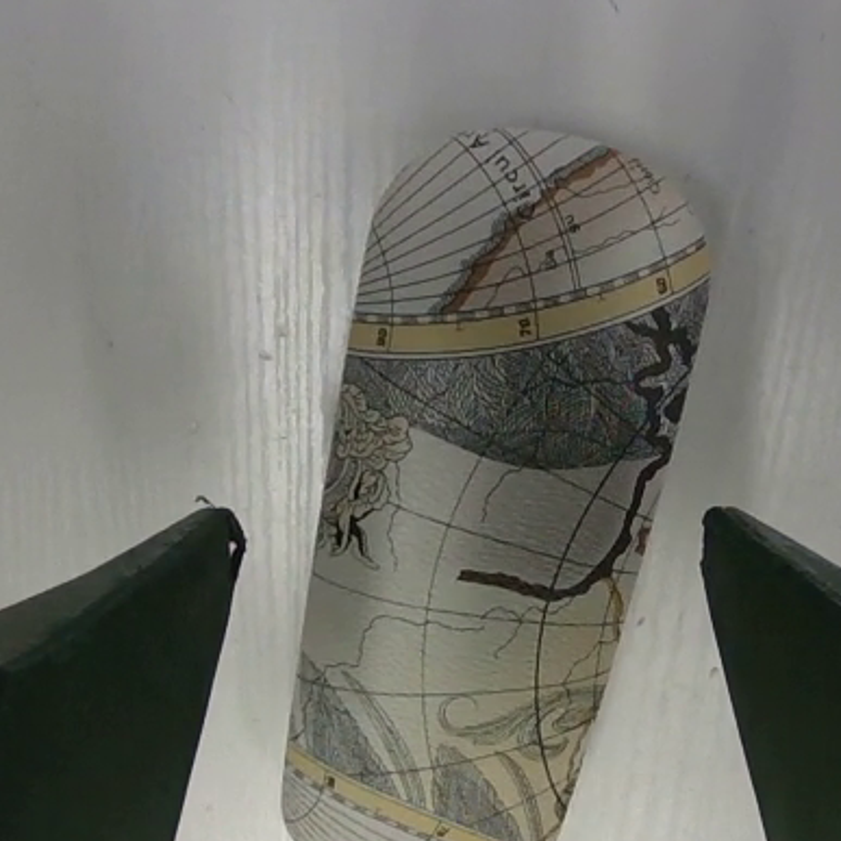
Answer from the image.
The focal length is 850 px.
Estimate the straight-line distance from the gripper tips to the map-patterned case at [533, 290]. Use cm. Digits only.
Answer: 4.3
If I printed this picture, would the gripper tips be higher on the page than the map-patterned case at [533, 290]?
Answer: no
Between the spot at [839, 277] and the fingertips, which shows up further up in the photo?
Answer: the spot at [839, 277]
